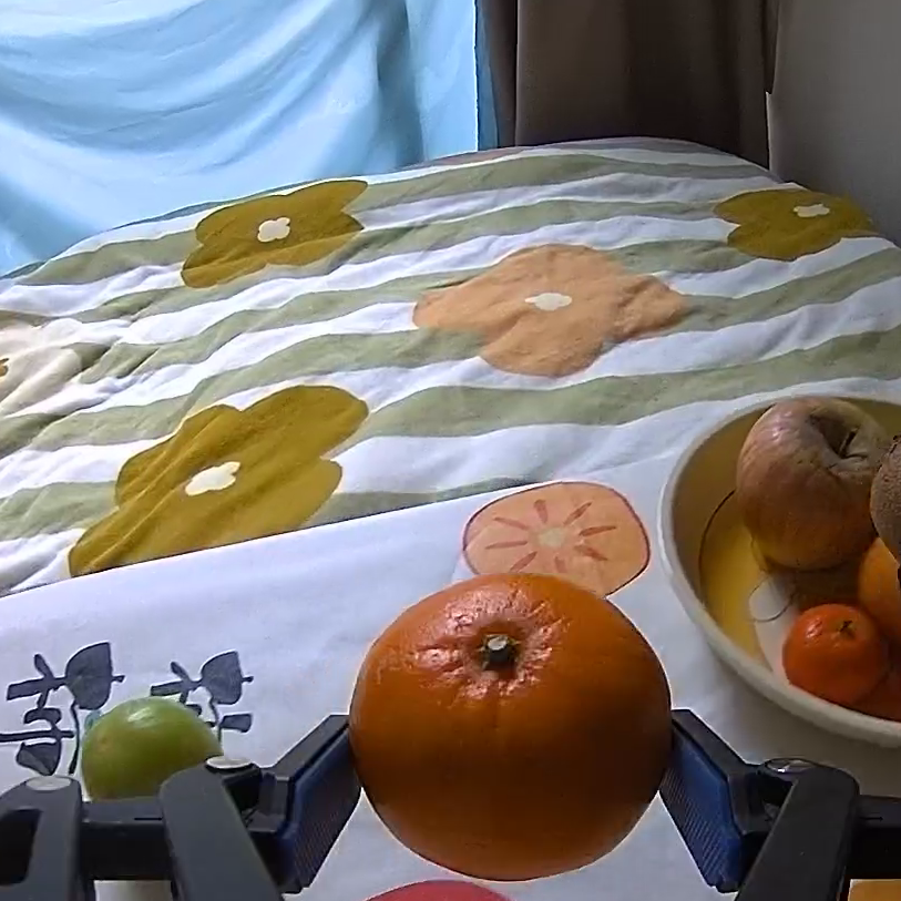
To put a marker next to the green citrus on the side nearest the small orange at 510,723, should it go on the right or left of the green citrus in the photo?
Right.
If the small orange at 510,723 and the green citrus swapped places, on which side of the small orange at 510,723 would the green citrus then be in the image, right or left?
Right.
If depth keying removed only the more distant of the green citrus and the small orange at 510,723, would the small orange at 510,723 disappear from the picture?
No.
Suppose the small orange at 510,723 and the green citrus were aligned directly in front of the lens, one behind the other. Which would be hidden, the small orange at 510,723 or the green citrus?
The green citrus.
